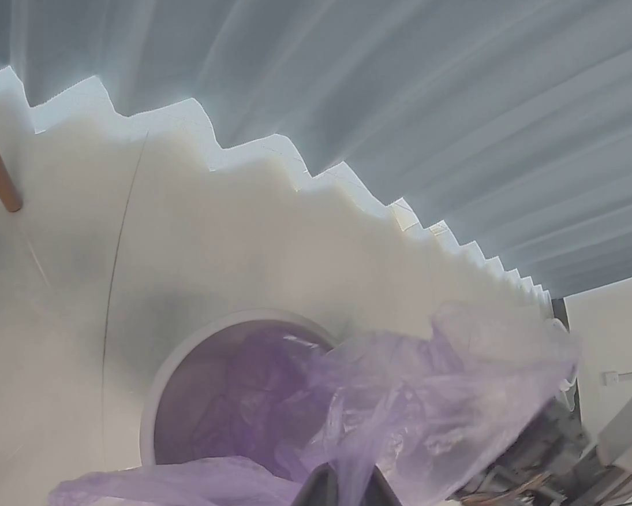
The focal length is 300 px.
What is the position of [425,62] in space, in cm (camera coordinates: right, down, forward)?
(16.2, -30.3, 41.7)

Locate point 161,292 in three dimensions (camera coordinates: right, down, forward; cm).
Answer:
(-23.6, 5.3, 42.8)

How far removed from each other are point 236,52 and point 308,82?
134 millimetres

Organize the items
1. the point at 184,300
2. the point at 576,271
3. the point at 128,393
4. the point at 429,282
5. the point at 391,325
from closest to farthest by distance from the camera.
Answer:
the point at 128,393, the point at 184,300, the point at 391,325, the point at 429,282, the point at 576,271

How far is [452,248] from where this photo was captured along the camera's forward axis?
98.8 cm

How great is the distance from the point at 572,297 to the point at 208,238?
202.1 cm

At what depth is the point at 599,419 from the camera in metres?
1.127

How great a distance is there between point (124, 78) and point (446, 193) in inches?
28.82

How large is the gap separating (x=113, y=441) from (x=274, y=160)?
1.959 feet

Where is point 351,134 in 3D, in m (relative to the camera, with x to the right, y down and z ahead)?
(0.064, -0.224, 0.553)

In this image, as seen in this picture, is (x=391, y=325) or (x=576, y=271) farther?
(x=576, y=271)

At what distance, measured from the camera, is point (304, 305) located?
565 millimetres

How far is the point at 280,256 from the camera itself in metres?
0.575

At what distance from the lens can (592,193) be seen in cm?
66.6

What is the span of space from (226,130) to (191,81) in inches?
4.41

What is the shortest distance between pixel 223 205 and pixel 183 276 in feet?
0.517

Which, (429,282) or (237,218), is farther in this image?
(429,282)

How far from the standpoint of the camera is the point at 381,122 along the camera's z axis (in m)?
0.527

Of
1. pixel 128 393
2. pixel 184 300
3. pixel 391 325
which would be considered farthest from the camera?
pixel 391 325

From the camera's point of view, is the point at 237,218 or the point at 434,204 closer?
the point at 237,218

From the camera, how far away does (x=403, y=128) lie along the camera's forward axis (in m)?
0.609

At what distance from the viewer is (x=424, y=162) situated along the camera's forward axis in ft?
2.112

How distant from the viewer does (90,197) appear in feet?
1.360
